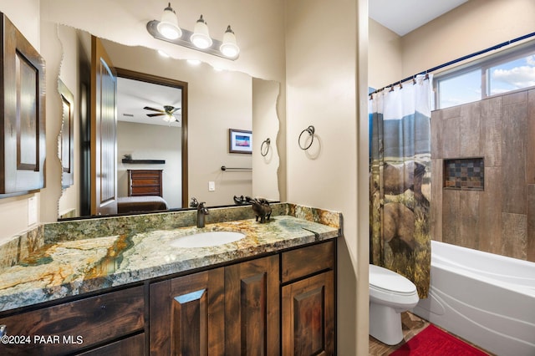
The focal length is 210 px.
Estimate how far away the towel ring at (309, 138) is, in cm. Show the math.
Opposite edges: (311, 125), (303, 151)
Real size ~ 19.5 cm
Apparent size = sqrt((311 - 303)**2 + (151 - 125)**2) = 27 px
Distance from the camera = focal length * real size / apparent size = 210 * 19.5 / 27 = 151.7 cm
